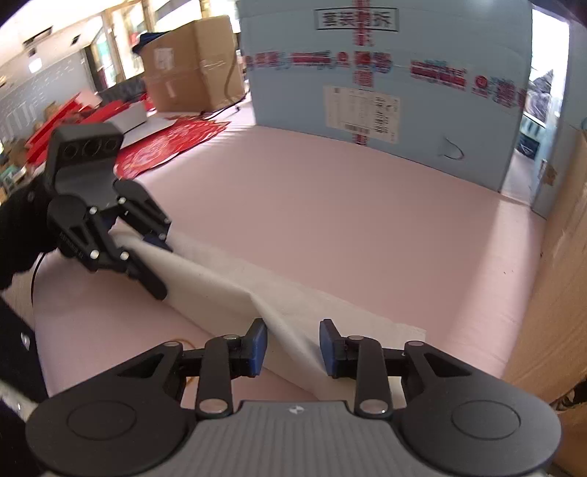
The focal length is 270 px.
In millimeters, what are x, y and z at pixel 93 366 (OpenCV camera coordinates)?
(-202, 106, 204)

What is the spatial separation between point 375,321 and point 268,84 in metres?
0.465

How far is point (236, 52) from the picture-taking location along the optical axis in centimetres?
60.3

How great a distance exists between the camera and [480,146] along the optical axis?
28.5cm

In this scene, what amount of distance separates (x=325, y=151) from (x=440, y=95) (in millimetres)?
203

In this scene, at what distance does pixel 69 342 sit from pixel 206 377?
28.5 cm

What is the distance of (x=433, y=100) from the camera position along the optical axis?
0.948ft

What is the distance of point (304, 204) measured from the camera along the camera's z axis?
12.76 inches

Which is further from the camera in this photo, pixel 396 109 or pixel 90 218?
pixel 396 109

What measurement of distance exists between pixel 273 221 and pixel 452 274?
200mm

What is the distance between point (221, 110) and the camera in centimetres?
66.0

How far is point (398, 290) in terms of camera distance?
0.754ft

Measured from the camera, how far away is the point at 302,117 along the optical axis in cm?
45.5

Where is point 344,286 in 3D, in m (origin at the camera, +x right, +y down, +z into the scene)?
(0.044, 0.023, 0.241)

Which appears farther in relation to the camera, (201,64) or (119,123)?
(119,123)

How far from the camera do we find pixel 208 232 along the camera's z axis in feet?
1.022

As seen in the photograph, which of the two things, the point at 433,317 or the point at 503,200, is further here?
the point at 503,200

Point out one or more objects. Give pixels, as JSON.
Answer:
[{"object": "sheet", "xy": [235, 283]}]
